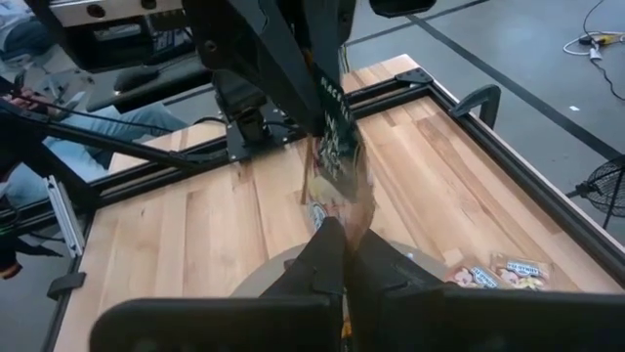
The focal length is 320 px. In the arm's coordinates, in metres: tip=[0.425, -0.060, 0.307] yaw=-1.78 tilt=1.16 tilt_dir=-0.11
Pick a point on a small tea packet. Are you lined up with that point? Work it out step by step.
Small tea packet: at (525, 274)
Going straight down, the gripper lands: below the picture
Error right in the picture ~ 0.185 m
Error up in the picture ~ 0.122 m
Picture right, in the arm's axes = (cos(yaw), sin(yaw)) = (cos(-1.78), sin(-1.78)) = (-0.208, -0.978)
Picture up, in the arm's axes = (-sin(yaw), cos(yaw)) = (0.978, -0.208)
Move = error right * picture right + error up * picture up = 0.185 * (-0.208, -0.978) + 0.122 * (0.978, -0.208) = (0.081, -0.206) m
Target = tip + move = (0.425, -0.060) + (0.081, -0.206) = (0.506, -0.266) m
Distance to move = sqrt(0.081**2 + (-0.206)**2) = 0.221 m
Lined up (within 0.02 m)? 0.221 >= 0.02, so no
